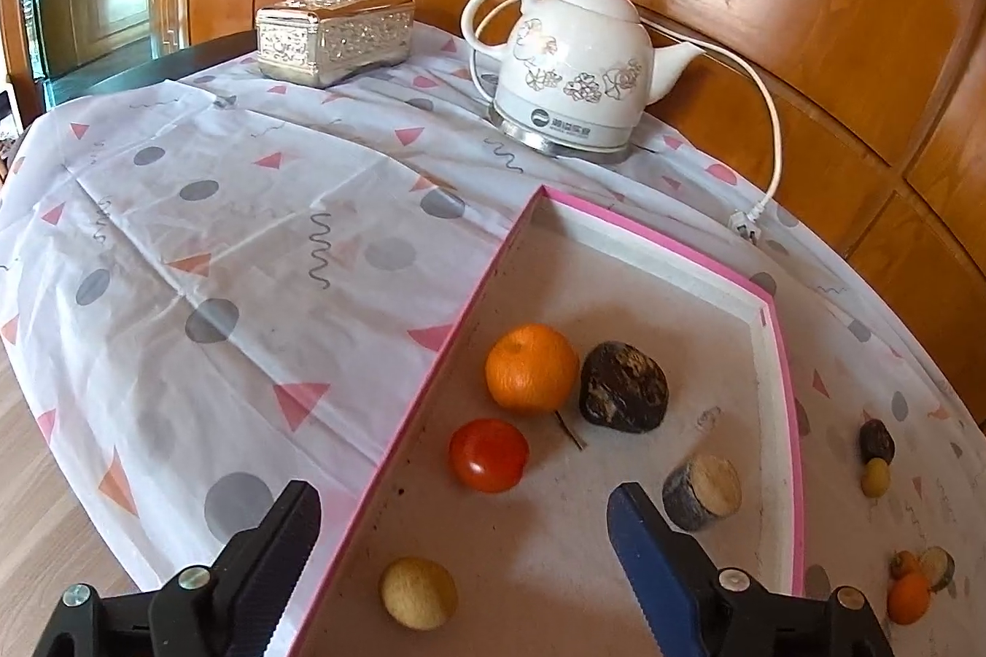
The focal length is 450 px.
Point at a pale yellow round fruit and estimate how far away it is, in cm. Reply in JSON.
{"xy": [417, 591], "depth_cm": 12.8}
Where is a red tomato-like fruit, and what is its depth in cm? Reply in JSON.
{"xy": [488, 455], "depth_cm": 16.3}
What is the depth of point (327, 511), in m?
0.162
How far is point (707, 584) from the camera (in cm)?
6.8
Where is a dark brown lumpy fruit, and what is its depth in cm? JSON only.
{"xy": [623, 387], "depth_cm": 19.2}
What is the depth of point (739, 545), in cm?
17.8
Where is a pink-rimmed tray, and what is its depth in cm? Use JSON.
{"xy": [784, 382], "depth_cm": 21.6}
